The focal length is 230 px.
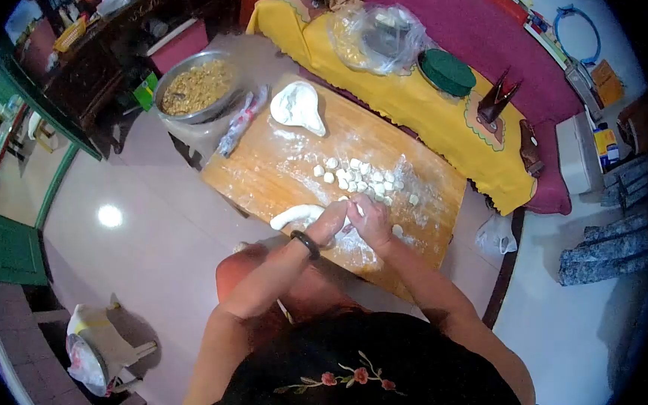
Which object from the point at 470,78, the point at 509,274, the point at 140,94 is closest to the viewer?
the point at 470,78

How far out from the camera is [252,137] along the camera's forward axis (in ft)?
1.966

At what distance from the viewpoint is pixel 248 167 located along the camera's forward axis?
57.8 centimetres

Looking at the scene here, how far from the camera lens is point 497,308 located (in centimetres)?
94.7

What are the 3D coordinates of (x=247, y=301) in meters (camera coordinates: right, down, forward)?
(-0.124, 0.164, 0.341)

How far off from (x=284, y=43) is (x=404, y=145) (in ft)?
2.380

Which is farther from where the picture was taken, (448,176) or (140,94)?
(140,94)

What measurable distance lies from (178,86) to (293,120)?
377 mm

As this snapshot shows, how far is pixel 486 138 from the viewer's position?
81.3 centimetres

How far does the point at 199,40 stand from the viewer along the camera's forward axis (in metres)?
1.141

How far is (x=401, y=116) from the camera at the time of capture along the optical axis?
953mm

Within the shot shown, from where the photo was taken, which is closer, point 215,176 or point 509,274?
point 215,176

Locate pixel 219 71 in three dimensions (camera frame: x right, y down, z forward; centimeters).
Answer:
(-31.5, -40.1, 57.4)

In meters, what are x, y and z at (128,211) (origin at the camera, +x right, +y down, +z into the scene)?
(-1.085, 0.049, 0.952)

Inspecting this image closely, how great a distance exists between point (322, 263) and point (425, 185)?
1.222 ft

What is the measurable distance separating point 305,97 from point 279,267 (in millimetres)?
439

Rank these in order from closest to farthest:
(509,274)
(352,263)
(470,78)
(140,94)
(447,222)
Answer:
(352,263) < (447,222) < (470,78) < (140,94) < (509,274)

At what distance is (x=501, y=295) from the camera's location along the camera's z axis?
979 millimetres

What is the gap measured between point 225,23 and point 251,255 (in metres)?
1.562

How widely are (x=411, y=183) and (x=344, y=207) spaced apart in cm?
27.9

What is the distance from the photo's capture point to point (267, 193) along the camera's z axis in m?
0.567

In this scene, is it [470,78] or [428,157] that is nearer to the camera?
[428,157]

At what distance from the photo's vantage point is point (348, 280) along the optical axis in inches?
19.92
